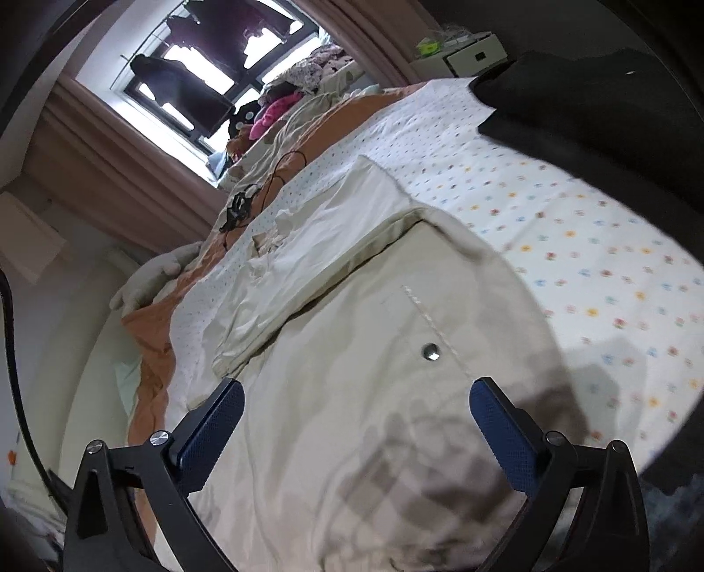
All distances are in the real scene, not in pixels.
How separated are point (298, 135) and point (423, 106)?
58.9 cm

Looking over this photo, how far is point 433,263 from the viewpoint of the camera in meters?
0.260

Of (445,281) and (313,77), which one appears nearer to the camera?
(445,281)

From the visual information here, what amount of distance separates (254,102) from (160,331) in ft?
6.210

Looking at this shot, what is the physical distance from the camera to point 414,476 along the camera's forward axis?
0.157m

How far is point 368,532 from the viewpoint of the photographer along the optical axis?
0.477ft

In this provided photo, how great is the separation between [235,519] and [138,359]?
1.303 m

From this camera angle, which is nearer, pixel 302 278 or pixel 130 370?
pixel 302 278

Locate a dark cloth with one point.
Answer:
(594, 101)

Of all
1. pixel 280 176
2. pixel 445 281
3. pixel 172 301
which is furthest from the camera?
pixel 172 301

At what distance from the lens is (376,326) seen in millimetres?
265

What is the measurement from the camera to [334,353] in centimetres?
28.0

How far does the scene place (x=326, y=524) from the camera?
16.6 centimetres

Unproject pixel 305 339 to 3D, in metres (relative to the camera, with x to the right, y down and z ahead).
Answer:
(-0.060, 0.044, 0.316)

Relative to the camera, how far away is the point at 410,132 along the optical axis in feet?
1.593

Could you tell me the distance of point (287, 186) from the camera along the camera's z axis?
29.41 inches

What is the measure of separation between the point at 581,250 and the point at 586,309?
55 mm

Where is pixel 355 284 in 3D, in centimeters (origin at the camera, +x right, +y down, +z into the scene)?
(-0.1, -2.2, 32.4)
